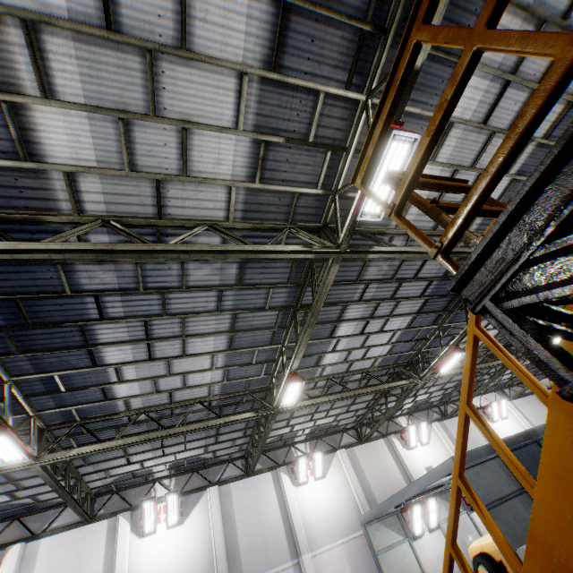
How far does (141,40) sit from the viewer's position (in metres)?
4.04

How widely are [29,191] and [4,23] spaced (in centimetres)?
227

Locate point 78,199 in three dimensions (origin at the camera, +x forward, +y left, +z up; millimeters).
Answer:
(5199, 3778, 1584)

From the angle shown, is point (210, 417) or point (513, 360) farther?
point (210, 417)

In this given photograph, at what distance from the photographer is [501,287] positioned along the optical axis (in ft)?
4.12

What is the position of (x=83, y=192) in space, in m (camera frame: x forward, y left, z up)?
(5.16, 3.65, 1.69)

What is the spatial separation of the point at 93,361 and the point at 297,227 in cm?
667

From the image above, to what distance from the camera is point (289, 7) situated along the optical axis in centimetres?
434

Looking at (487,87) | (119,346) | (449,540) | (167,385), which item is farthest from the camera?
(167,385)

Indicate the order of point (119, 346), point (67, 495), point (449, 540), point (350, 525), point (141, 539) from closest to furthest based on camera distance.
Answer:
point (449, 540) < point (119, 346) < point (67, 495) < point (141, 539) < point (350, 525)

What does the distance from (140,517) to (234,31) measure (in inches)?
737

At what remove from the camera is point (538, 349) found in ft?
3.69

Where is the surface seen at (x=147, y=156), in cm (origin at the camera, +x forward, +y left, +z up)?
(508, 247, 231)

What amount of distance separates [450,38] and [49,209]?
630 cm

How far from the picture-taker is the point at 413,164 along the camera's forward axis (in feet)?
6.07

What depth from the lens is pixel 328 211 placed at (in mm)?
6863

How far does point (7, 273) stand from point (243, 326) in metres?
5.53

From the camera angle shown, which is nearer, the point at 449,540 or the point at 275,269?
the point at 449,540

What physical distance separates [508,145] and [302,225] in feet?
19.1

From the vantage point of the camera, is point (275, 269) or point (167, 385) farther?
point (167, 385)

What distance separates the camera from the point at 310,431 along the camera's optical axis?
17.5 meters

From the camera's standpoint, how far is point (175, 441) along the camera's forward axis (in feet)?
42.4

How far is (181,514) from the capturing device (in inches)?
557
